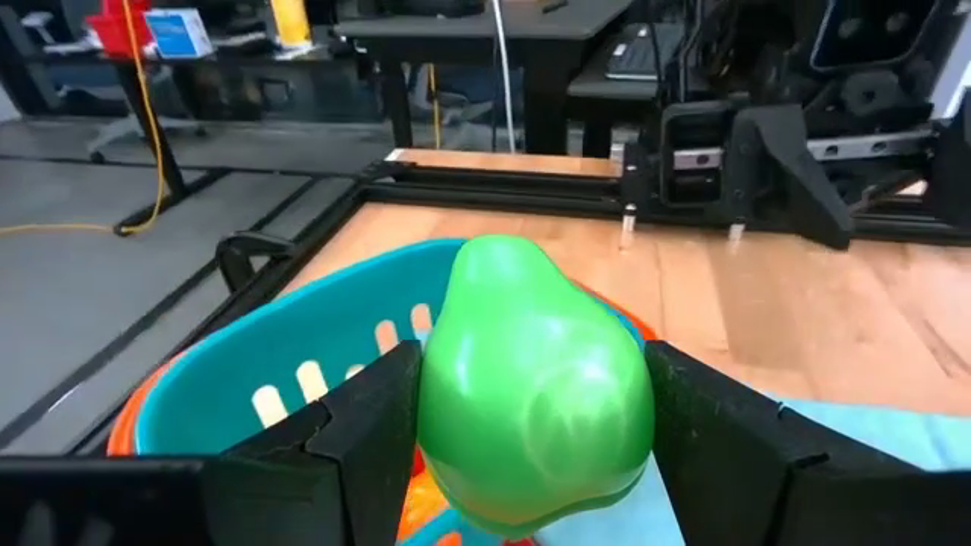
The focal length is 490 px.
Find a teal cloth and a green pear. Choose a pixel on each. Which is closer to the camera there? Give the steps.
Teal cloth: at (926, 439), depth ≈ 29.0 cm
Green pear: at (537, 399), depth ≈ 8.4 cm
Depths: 8.4 < 29.0
Closer to the camera: green pear
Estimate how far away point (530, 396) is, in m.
0.084
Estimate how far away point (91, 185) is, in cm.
280.6
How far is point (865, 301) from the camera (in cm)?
40.6
